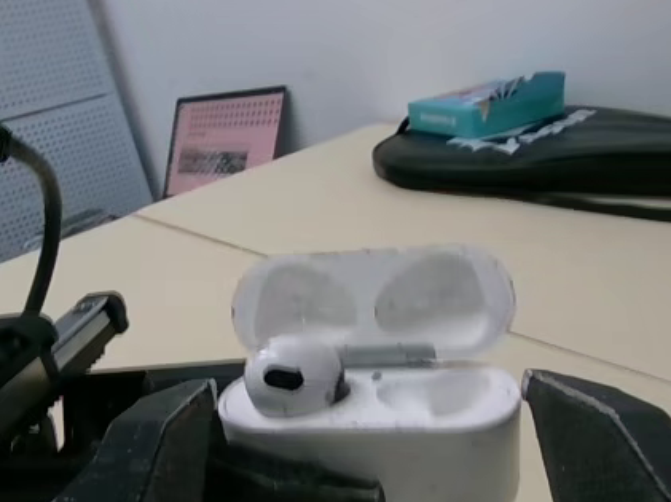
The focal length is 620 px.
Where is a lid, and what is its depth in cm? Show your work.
Position in the image: (426, 303)
Endpoints: (233, 315), (514, 298)
Span in pixels = √((514 − 233)² + (315 − 298)²) = 282 px
True span ≈ 5.5 cm
Distance from the camera = focal length × true span / span in pixels = 620 × 5.5 / 282 = 12.1 cm
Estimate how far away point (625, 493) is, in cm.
7.1
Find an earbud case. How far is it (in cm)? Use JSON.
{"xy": [423, 423], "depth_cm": 10.2}
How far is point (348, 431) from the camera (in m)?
0.105
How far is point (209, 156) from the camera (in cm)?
105.3
